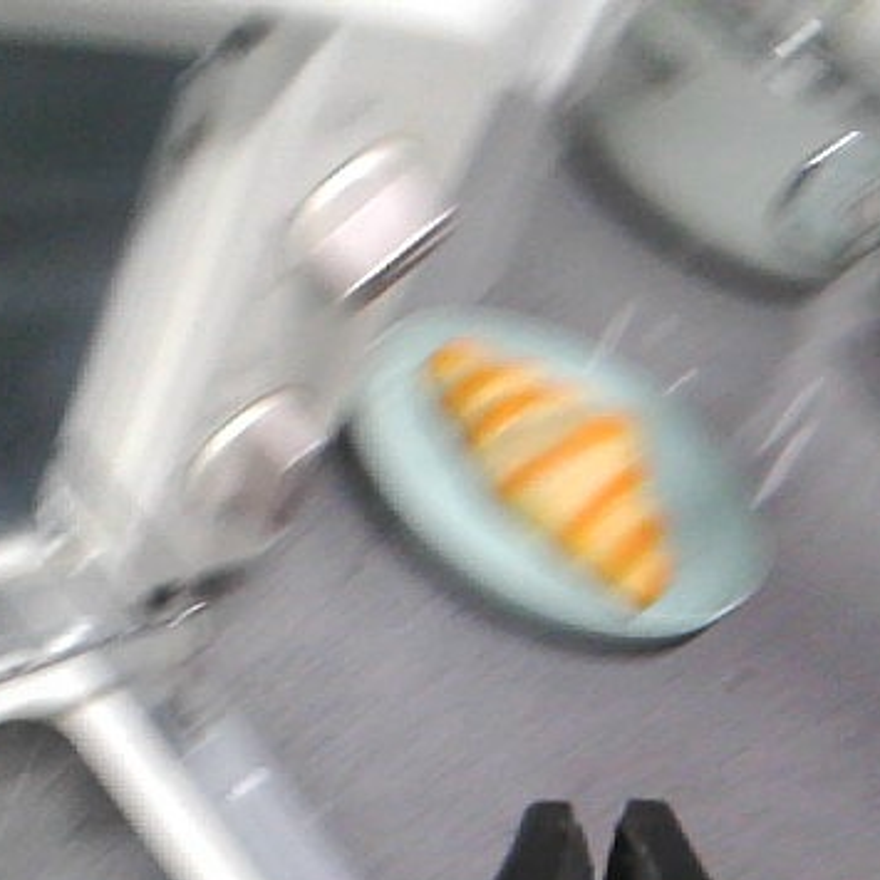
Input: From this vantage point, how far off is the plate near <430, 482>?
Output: 514 mm
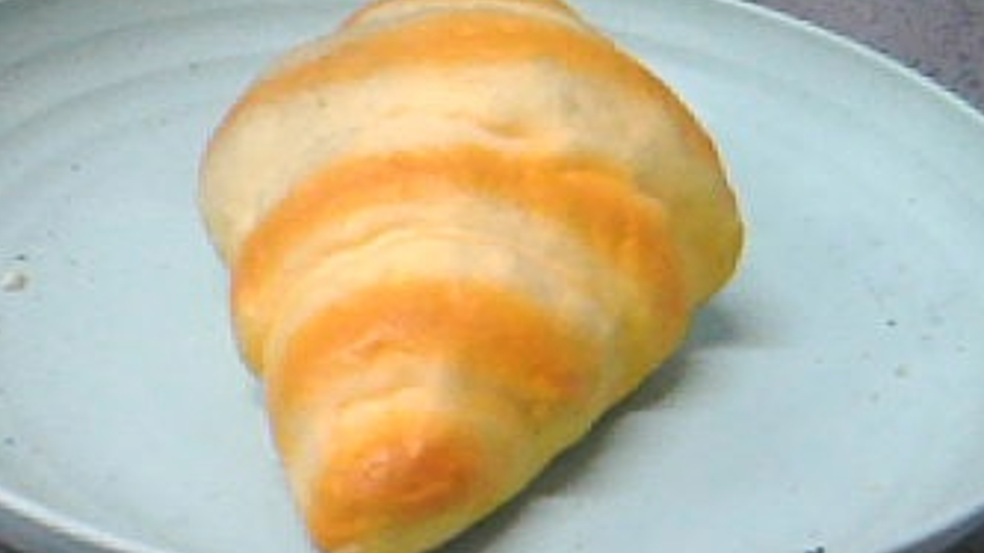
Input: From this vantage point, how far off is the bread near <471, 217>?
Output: 194 mm
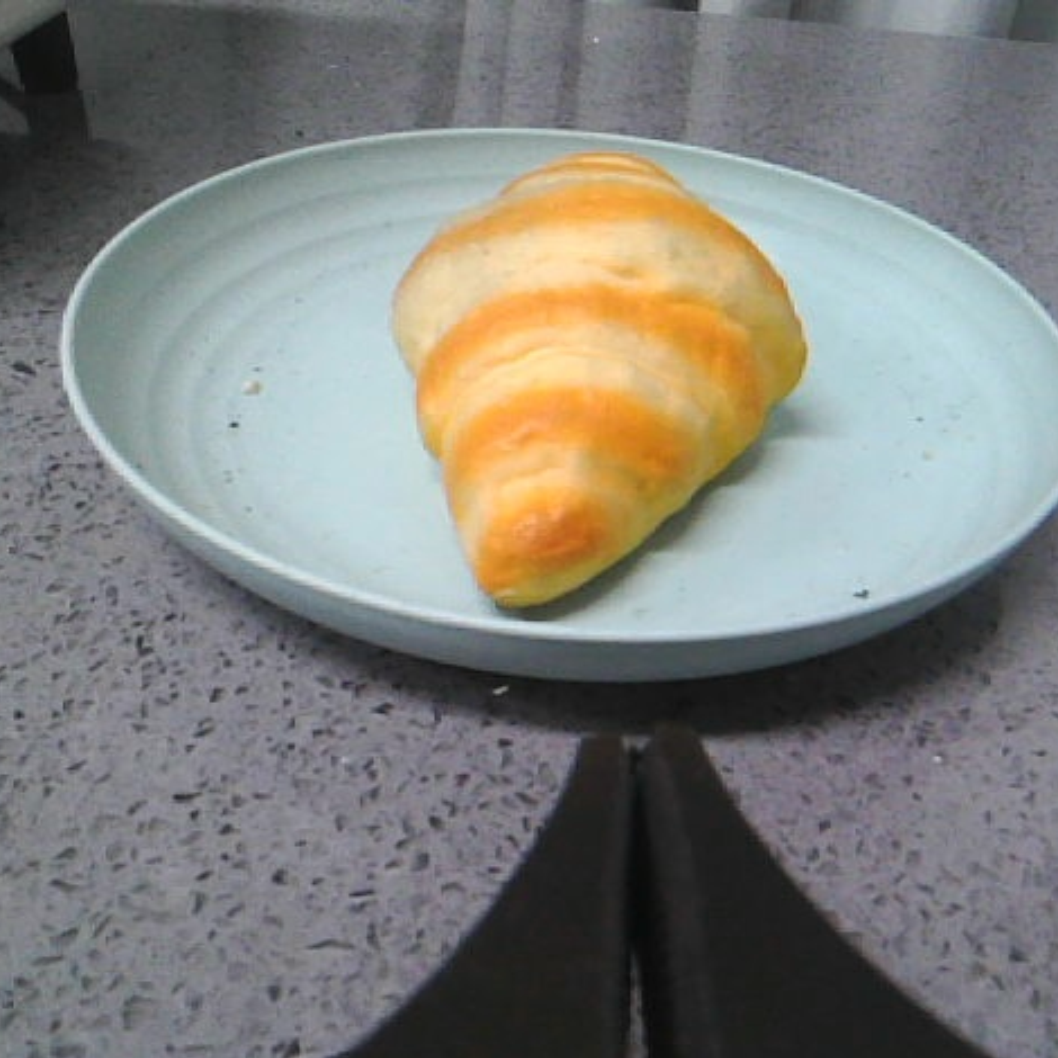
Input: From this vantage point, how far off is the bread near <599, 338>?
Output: 194 mm
